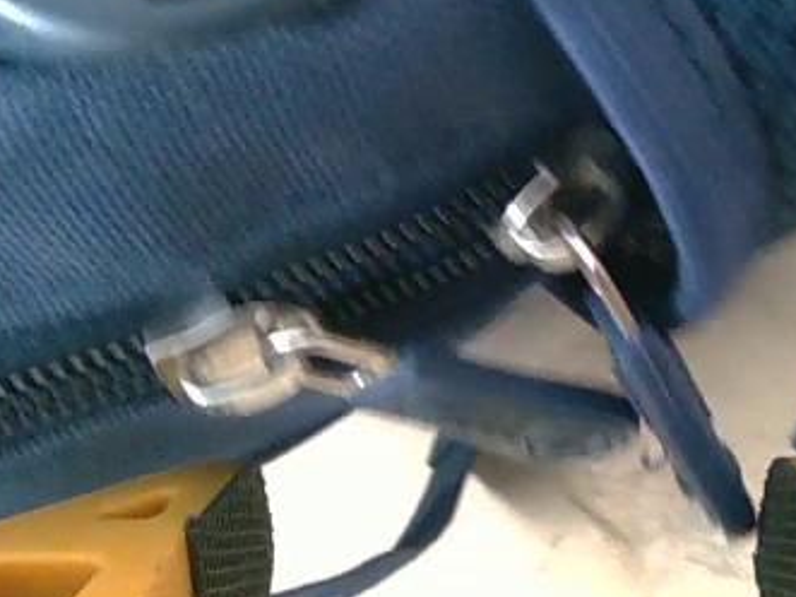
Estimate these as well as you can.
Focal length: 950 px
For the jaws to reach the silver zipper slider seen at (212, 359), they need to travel 0.03 meters to the left, 0.02 meters up and 0.00 meters forward.
